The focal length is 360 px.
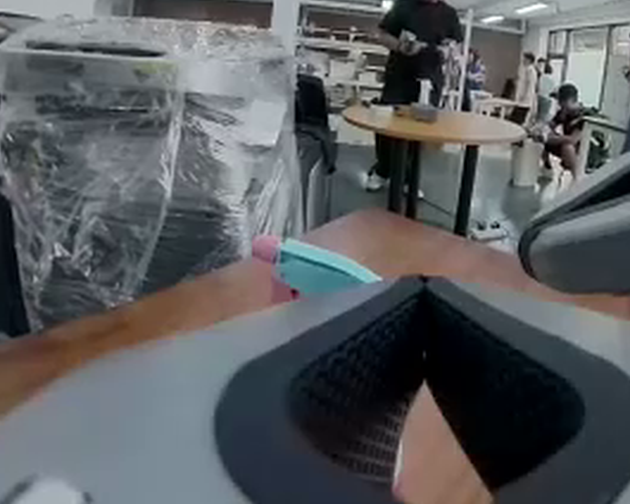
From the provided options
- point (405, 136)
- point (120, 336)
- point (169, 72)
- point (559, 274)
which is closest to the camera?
point (559, 274)

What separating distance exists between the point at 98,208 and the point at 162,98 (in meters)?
0.195

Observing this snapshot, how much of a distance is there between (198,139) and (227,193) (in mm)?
108

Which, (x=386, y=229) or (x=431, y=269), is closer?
(x=431, y=269)

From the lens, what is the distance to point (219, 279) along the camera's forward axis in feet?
1.684

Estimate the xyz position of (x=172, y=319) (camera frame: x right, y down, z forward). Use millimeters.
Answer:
(-160, 81, 439)

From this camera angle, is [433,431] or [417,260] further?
[417,260]

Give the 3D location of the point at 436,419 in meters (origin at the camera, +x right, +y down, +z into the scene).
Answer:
(0.099, 0.157, 0.328)

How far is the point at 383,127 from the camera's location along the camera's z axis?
1.467 metres

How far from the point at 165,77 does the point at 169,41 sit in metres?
0.105

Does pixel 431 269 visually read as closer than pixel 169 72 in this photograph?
No

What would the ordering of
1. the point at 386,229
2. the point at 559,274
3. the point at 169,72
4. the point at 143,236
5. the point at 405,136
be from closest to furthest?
1. the point at 559,274
2. the point at 169,72
3. the point at 143,236
4. the point at 386,229
5. the point at 405,136

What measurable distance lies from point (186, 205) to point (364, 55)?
3507 millimetres

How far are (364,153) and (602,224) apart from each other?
3.822 meters

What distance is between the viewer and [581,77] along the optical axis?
364.5 cm

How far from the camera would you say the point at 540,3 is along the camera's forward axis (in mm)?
3444

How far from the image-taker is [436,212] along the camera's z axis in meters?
2.443

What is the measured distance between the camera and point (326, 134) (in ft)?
5.191

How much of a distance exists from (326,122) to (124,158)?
1.254 metres

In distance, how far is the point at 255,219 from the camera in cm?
72.8

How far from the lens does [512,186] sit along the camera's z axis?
285.5 centimetres

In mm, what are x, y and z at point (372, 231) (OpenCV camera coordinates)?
(98, -33, 644)

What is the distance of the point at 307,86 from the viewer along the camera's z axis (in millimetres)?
1439
